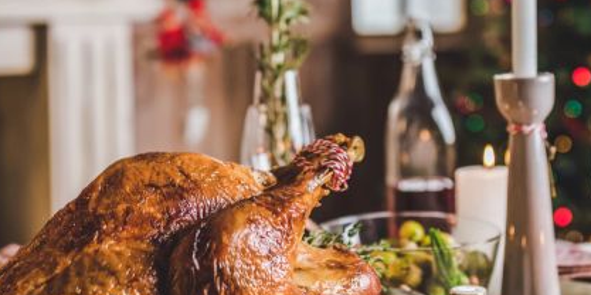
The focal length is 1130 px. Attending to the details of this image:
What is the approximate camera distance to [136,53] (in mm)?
3816

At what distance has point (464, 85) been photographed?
12.0 ft

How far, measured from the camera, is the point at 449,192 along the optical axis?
154cm

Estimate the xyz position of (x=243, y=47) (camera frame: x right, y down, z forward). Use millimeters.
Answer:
(-187, -356, 4011)

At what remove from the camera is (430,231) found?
124cm

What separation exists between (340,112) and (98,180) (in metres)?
3.32

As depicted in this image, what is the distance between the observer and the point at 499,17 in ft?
12.0

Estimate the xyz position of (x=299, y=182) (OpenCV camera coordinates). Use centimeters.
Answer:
(0, 3, 100)

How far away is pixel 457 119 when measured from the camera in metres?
3.52

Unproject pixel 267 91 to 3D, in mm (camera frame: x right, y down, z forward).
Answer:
(-35, -69, 1394)

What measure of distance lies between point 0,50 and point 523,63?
8.16ft

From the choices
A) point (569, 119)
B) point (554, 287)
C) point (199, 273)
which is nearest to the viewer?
point (199, 273)

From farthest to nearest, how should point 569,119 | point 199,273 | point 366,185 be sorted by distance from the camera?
point 366,185, point 569,119, point 199,273

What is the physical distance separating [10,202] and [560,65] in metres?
1.84

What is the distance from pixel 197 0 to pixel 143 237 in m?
2.89

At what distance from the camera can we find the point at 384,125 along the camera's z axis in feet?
14.4

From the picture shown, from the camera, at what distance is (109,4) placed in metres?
3.49

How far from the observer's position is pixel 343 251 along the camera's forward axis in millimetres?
1058

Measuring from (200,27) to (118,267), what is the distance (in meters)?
2.95

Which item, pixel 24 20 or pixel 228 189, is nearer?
pixel 228 189

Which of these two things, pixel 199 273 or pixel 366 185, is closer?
pixel 199 273

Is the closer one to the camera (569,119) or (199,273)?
(199,273)

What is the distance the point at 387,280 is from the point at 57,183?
2.49 metres
